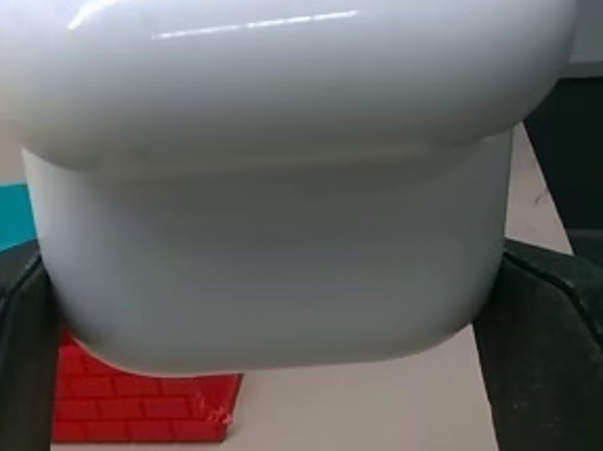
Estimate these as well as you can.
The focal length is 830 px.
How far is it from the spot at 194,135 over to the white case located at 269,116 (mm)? 6 mm
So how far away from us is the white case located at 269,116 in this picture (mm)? 68 mm
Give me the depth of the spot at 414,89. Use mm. 68 mm
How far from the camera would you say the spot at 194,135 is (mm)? 69 mm
